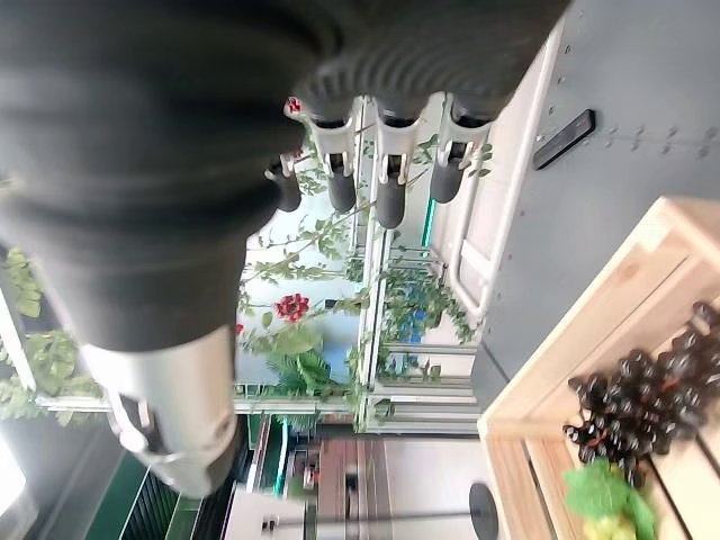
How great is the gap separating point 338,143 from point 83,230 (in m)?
0.130

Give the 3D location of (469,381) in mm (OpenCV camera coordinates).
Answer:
(372, 278, 1046)

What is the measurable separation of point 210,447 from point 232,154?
2.36 inches

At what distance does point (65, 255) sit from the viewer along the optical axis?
0.052m

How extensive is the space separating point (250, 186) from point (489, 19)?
0.056m

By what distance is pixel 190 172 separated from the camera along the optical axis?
50 mm

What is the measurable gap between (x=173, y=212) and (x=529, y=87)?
3.208 ft

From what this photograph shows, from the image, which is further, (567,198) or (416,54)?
(567,198)

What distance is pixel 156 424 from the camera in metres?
0.070

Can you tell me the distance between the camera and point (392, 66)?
0.255ft

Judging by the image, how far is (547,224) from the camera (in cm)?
71.8

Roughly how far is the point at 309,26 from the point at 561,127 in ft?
2.657

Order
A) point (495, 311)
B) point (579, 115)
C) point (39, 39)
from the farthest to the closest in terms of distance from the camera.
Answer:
point (495, 311), point (579, 115), point (39, 39)

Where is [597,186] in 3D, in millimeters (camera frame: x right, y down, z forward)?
(419, -166, 587)

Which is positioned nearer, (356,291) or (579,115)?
(579,115)

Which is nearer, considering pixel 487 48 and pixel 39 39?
pixel 39 39

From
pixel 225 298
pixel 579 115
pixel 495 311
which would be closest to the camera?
pixel 225 298

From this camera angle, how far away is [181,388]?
0.222 ft

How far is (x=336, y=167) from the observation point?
178 millimetres

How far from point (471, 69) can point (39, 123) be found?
0.268 feet

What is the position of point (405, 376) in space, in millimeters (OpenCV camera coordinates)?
(189, 269, 1073)

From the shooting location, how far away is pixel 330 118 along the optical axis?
13.8 cm

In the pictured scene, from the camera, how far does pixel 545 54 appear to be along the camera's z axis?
2.507 feet
